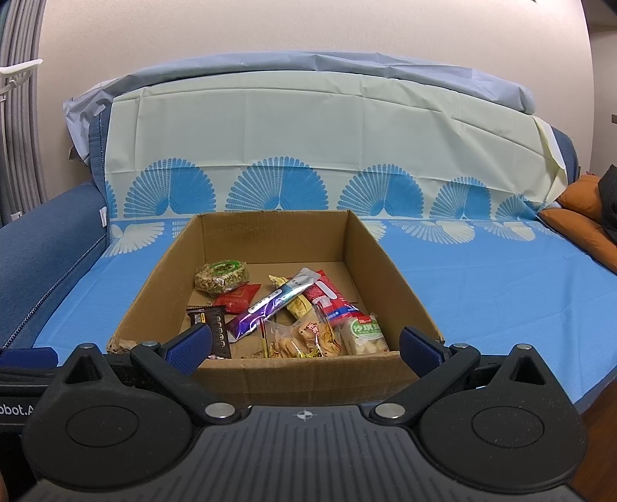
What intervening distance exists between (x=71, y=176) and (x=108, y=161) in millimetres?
365

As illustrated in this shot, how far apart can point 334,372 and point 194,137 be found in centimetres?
68.5

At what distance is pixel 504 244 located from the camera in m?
0.676

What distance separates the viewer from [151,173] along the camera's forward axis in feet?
2.184

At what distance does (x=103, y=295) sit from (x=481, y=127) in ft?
3.740

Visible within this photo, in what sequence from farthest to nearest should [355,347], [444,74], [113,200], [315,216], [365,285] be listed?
[444,74]
[113,200]
[315,216]
[365,285]
[355,347]

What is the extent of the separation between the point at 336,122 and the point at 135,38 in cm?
74.5

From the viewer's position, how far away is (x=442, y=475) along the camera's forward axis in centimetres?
3.5

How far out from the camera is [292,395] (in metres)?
0.208

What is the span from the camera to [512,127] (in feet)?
2.553

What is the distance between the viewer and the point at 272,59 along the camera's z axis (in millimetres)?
652

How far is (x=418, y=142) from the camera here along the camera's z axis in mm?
747

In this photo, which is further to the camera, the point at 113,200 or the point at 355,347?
the point at 113,200

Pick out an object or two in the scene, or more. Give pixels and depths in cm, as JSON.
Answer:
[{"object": "box", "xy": [393, 272], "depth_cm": 31.2}]

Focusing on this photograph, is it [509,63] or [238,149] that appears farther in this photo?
[509,63]

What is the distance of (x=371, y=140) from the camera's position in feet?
2.406

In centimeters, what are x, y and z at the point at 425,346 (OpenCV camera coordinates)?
(4.6, 3.4, 10.2)

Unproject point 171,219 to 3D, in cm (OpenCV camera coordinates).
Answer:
(-36.0, -10.4, 71.0)
